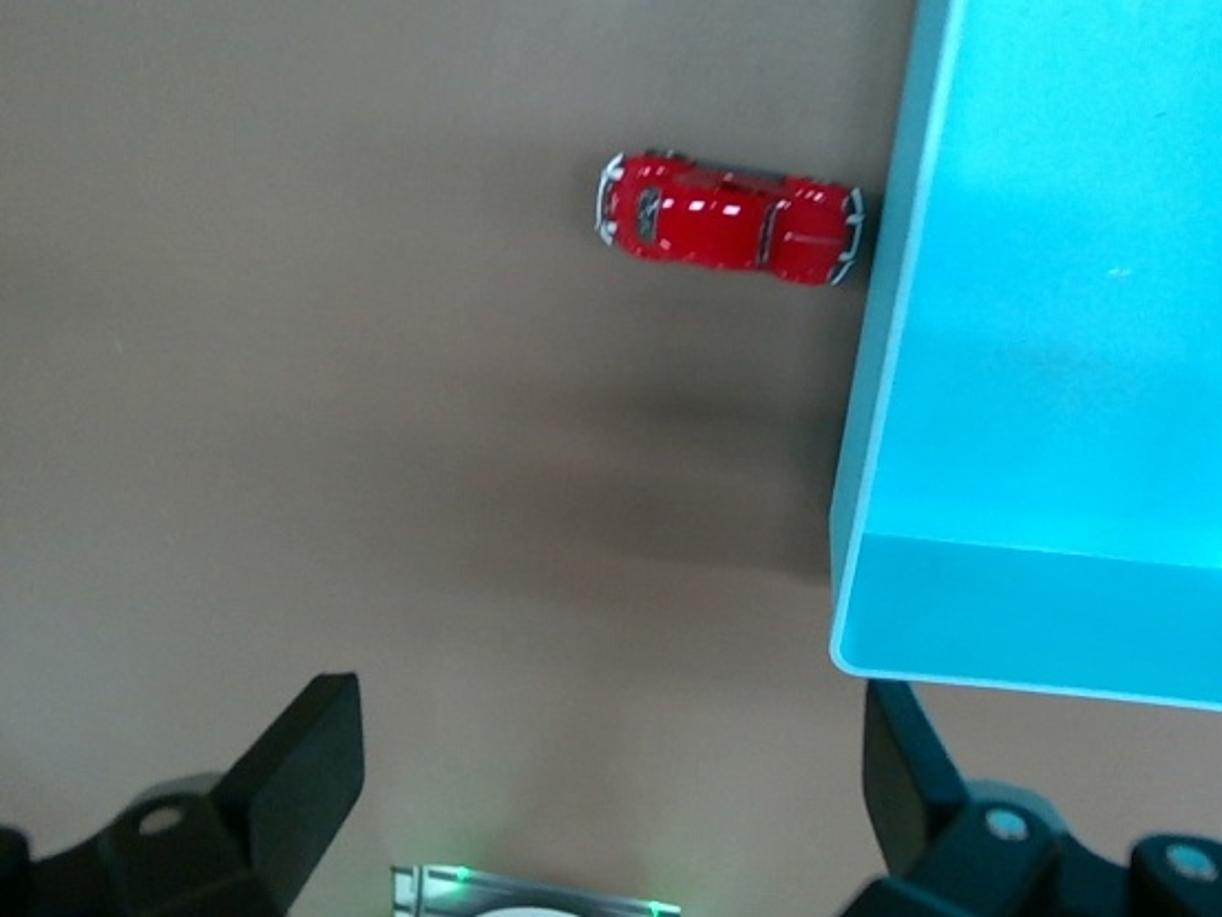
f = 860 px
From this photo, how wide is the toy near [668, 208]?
About 4.3 centimetres.
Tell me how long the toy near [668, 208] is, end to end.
About 11.5 centimetres.
